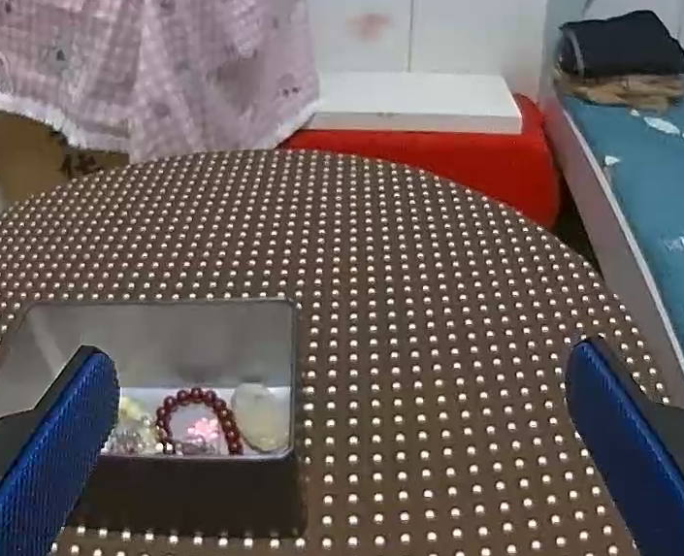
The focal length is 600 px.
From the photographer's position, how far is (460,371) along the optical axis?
34.2 cm

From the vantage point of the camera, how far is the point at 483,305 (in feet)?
1.267

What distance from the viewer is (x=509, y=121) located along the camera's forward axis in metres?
1.378

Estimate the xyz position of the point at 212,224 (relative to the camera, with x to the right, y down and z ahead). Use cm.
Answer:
(-10.2, -4.1, 46.4)

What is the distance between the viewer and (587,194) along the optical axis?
3.986 feet

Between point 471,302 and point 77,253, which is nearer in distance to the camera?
point 471,302

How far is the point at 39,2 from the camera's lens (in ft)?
2.768

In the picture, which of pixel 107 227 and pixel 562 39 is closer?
pixel 107 227

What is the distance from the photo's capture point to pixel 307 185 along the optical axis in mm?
509

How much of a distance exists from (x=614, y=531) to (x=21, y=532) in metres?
0.264

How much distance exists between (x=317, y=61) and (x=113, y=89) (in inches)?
33.56

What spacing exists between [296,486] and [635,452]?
0.174 meters

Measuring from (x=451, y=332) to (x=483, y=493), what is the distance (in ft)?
0.382

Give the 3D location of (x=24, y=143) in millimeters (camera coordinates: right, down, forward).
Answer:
(-631, -251, 1050)

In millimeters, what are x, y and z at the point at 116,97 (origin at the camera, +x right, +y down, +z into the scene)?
(-372, -289, 905)

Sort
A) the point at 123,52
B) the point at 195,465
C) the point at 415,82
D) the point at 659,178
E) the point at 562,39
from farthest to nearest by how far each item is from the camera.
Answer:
the point at 415,82
the point at 562,39
the point at 659,178
the point at 123,52
the point at 195,465

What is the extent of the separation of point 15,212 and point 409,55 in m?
1.355

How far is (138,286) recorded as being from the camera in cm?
40.7

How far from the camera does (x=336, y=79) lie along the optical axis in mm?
1590

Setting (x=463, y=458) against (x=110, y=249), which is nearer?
(x=463, y=458)

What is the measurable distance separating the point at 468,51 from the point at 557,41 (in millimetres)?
260

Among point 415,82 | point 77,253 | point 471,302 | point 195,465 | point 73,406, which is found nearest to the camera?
point 73,406

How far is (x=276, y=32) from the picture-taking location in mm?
1308
